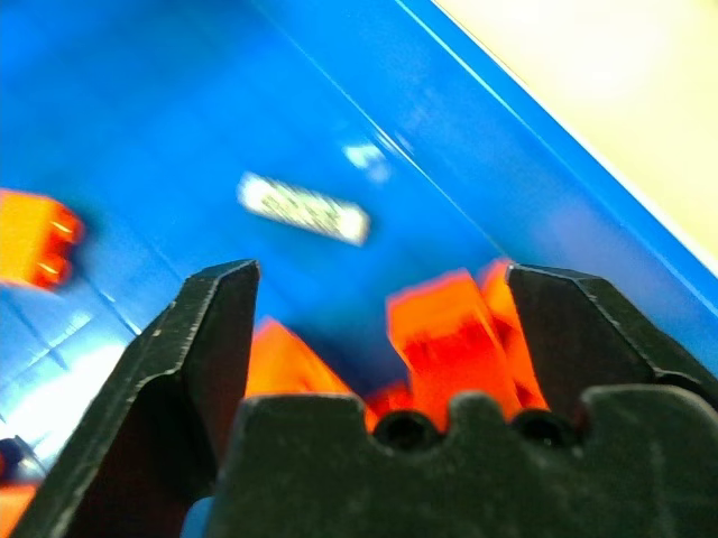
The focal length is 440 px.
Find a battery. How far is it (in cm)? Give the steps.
Location: (303, 209)
Edge pixels: (238, 189), (369, 229)
Span in pixels = √((369 - 238)² + (229 - 189)²) = 137 px
Actual span ≈ 5.3 cm
Depth = focal length · actual span / span in pixels = 440 · 5.3 / 137 = 17.0 cm
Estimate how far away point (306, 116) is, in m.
0.185
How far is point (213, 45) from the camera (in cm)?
18.9
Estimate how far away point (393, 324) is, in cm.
14.2
